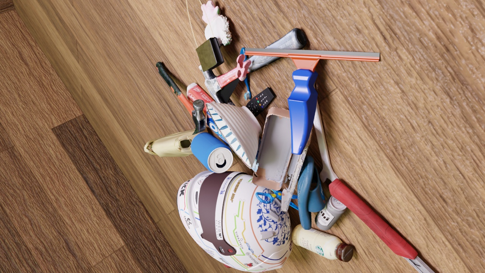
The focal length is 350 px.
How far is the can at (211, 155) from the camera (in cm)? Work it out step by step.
Opposite edges: (195, 135), (229, 168)
Actual span across the view ≈ 12.9 cm
Apparent span = √((229 − 195)² + (168 − 135)²) = 47 px
Depth = focal length × actual span ÷ apparent span = 350 × 12.9 ÷ 47 = 96.1 cm
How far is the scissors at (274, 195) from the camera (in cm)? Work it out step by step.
Opposite edges: (256, 196), (297, 206)
Actual span across the view ≈ 10.5 cm
Apparent span = √((297 − 256)² + (206 − 196)²) = 42 px
Depth = focal length × actual span ÷ apparent span = 350 × 10.5 ÷ 42 = 87.5 cm
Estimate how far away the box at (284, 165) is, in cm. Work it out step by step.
Opposite edges: (272, 107), (286, 211)
Actual span across the view ≈ 22.7 cm
Apparent span = √((286 − 272)² + (211 − 107)²) = 105 px
Depth = focal length × actual span ÷ apparent span = 350 × 22.7 ÷ 105 = 75.7 cm
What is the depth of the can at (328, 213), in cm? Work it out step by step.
Opposite edges: (339, 201), (318, 228)
Actual span across the view ≈ 7.7 cm
Apparent span = √((339 − 318)² + (228 − 201)²) = 34 px
Depth = focal length × actual span ÷ apparent span = 350 × 7.7 ÷ 34 = 79.3 cm
